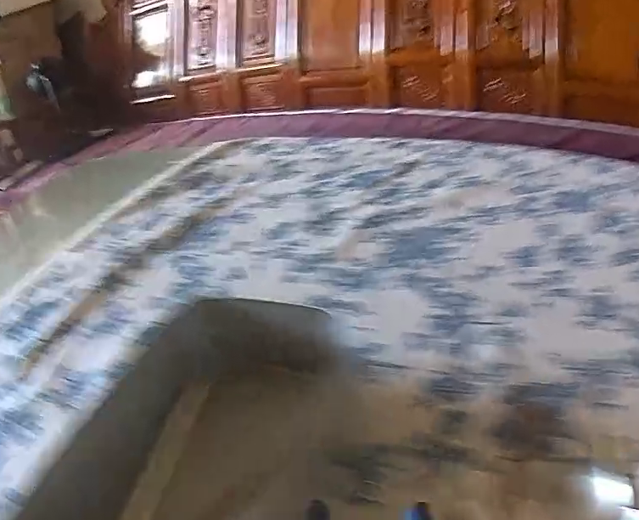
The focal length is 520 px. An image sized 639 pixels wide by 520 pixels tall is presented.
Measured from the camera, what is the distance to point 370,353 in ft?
1.107

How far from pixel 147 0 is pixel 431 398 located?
1.859 meters

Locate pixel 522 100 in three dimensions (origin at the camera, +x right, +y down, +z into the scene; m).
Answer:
(0.482, -0.418, 1.194)

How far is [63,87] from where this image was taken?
1731 mm

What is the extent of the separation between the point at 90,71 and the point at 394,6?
4.143 feet

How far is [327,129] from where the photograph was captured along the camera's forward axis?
49.33 inches

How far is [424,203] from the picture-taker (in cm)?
52.4

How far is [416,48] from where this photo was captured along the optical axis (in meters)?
1.291

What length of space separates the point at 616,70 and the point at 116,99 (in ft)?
5.475

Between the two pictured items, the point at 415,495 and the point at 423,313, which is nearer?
the point at 415,495

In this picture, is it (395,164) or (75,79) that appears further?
(75,79)

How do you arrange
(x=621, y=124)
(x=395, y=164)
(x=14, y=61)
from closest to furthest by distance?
(x=395, y=164) → (x=621, y=124) → (x=14, y=61)

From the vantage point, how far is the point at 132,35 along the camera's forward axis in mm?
1741

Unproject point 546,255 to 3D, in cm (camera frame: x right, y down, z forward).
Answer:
(18.8, -1.0, 41.2)

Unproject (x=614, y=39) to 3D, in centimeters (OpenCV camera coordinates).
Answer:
(66.6, -57.4, 103.3)

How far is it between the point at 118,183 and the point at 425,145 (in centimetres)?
47.0

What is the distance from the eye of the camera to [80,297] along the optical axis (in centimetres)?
47.9

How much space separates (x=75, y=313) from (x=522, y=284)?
39.5cm

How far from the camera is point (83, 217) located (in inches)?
27.40

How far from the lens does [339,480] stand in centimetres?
25.2

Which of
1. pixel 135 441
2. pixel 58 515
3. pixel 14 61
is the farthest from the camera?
pixel 14 61

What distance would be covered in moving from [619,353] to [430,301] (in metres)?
0.142

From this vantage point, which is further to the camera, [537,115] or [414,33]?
[414,33]
